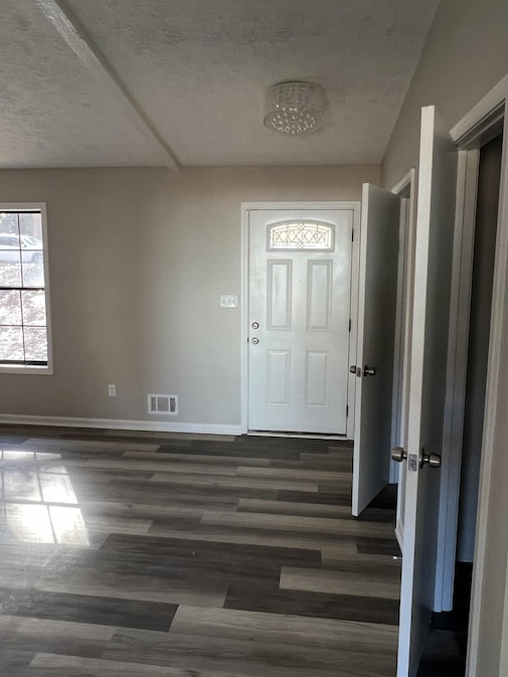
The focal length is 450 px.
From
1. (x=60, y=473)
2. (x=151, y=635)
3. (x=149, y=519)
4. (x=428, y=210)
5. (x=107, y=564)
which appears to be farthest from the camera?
(x=60, y=473)

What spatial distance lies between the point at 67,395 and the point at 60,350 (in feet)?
1.44

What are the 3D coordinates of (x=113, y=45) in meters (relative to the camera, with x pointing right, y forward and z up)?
(-0.74, 2.36, 1.53)

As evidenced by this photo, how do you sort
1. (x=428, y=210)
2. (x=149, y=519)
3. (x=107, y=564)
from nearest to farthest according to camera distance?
(x=428, y=210) < (x=107, y=564) < (x=149, y=519)

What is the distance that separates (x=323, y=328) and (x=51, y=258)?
2574 millimetres

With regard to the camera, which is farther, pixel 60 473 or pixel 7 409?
pixel 7 409

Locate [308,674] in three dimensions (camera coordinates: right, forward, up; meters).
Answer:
(0.20, 1.67, -1.24)

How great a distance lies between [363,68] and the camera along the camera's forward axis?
2.46 metres

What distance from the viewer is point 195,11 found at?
2.05m

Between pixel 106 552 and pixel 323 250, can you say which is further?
pixel 323 250

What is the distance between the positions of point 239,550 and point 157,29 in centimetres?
267

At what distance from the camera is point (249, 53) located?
235 cm

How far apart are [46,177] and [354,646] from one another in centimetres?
422

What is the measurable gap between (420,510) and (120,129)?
10.4ft

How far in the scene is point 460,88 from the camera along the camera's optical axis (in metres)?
1.66

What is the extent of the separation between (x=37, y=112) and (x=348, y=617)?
3.50m

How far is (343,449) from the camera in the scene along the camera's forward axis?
383 centimetres

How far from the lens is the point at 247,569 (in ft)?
7.38

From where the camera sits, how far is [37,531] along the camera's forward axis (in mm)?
2606

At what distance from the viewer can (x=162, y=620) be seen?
193cm

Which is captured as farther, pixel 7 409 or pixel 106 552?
pixel 7 409

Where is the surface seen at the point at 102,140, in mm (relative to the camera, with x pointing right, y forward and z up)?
(-1170, 3482, 1528)

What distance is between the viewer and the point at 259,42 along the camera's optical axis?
88.8 inches
